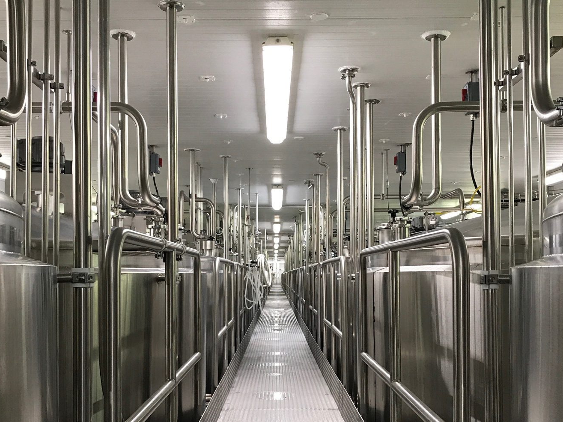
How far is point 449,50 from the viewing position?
400 centimetres

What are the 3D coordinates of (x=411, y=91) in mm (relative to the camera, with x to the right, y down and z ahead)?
(1191, -1091, 5049)

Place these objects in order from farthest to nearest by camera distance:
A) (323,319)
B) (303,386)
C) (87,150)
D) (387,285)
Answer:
(323,319) > (303,386) > (387,285) > (87,150)

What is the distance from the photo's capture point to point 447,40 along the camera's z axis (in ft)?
12.5

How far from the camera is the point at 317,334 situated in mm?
6801

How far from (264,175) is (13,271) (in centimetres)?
843

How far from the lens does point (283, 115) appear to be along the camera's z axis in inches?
191

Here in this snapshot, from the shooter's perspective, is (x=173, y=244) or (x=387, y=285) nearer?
(x=173, y=244)

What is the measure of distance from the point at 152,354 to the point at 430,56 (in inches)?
120

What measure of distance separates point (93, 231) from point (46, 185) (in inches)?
37.6

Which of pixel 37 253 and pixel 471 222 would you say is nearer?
pixel 37 253

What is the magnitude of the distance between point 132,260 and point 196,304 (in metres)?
0.48

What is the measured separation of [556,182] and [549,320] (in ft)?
31.5

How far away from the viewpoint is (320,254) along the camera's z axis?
7395 mm

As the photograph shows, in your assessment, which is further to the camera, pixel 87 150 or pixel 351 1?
pixel 351 1

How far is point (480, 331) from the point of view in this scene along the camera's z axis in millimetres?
1848

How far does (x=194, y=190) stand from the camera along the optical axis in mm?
7432

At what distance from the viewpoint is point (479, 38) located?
5.77 ft

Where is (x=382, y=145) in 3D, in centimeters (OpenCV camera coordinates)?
(135, -88, 741)

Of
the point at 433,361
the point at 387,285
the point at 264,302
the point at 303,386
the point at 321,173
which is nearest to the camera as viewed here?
the point at 433,361

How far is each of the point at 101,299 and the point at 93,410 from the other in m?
0.68

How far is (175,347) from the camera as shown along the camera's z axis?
7.61 feet

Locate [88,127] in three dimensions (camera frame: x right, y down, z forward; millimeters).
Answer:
(-603, -260, 1714)
